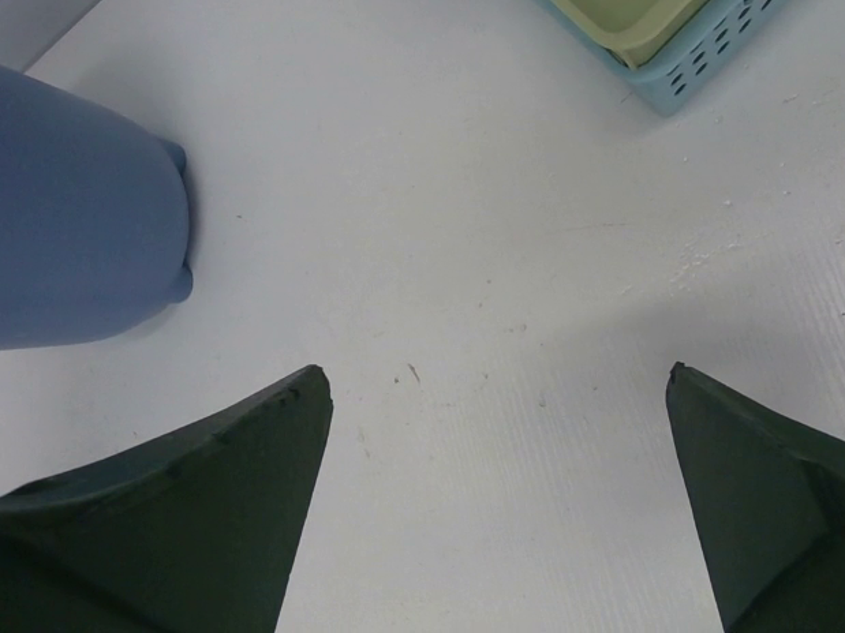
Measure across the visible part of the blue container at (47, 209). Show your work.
Real size ≈ 18.5 cm
Edge pixels: (58, 89), (58, 344)
Size in pixels = 344 − 89 = 255 px
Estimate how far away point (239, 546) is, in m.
0.099
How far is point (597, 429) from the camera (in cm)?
36.9
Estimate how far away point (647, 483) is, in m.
0.356
